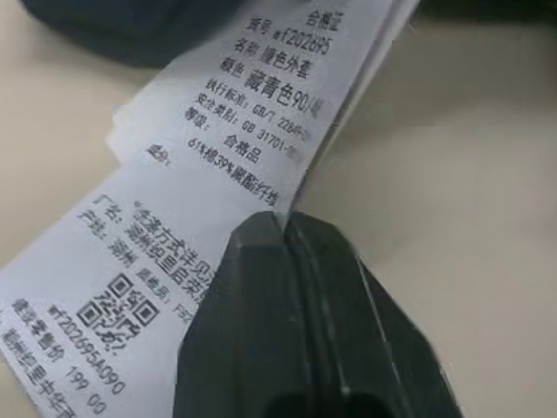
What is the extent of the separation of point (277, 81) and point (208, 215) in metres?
0.04

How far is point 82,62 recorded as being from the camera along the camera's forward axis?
14.4 cm

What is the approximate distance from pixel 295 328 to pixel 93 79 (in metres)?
0.11

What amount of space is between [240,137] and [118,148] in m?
0.03

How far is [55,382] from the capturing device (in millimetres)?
93

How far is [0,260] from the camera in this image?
11.0cm

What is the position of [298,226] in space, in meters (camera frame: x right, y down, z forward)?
(0.003, 0.003, 0.083)

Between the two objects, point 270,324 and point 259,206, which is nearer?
point 270,324

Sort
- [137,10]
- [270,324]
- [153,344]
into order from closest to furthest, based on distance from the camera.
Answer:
[270,324]
[153,344]
[137,10]

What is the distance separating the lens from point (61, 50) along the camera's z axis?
148mm

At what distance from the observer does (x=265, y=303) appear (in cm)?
6.6

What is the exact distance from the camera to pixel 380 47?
4.41 inches

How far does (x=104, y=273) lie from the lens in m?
0.10

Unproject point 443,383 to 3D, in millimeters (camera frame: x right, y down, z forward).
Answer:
(19, 20, 64)

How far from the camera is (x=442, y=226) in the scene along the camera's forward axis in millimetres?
113

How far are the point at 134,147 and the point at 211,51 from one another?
32mm

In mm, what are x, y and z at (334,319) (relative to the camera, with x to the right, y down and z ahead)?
(7, 13, 65)

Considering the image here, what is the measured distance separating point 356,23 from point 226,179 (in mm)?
44

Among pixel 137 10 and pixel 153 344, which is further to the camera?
pixel 137 10

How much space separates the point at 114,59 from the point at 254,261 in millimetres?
94

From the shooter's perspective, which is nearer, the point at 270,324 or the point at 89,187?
the point at 270,324

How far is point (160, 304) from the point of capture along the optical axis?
3.90 inches

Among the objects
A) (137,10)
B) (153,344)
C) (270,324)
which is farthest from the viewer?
(137,10)
